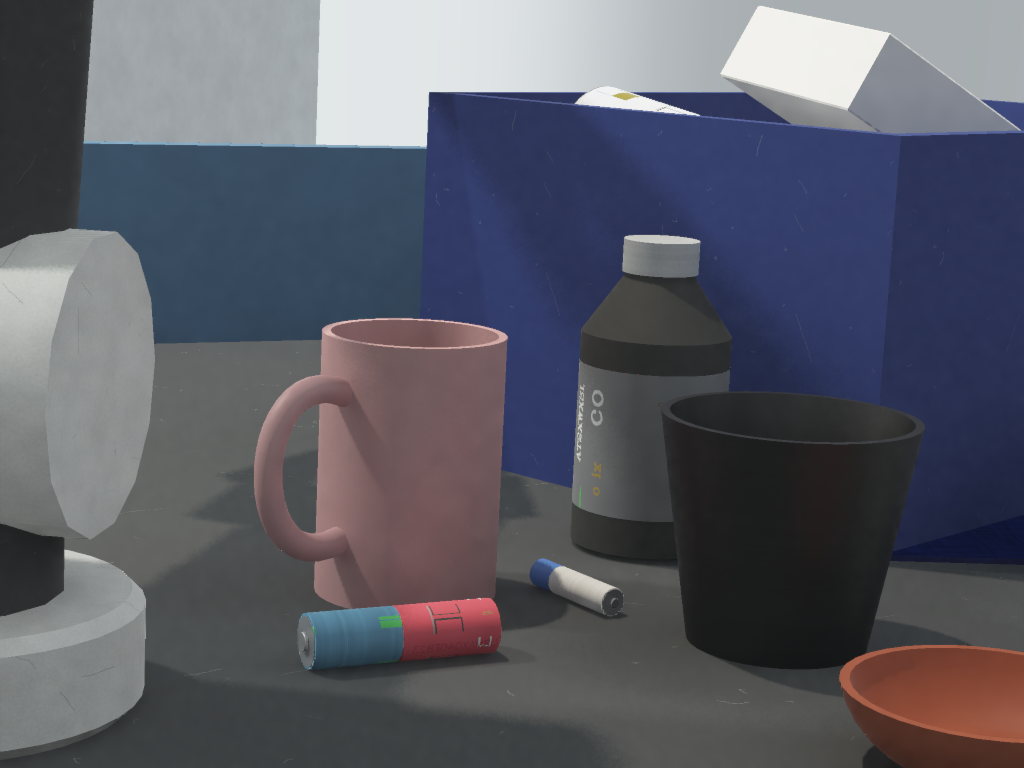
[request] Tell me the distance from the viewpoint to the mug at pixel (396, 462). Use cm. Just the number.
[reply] 72.8
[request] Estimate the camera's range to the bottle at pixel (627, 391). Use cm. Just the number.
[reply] 80.9
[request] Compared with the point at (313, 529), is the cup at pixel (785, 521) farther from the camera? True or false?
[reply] False
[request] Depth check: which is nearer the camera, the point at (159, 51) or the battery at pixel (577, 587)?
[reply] battery at pixel (577, 587)
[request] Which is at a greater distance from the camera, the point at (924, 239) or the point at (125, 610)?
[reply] point at (924, 239)
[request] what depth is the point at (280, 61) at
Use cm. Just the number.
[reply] 585.0
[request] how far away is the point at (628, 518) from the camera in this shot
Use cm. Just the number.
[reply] 81.7
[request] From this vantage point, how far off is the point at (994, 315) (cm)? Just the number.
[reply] 87.7
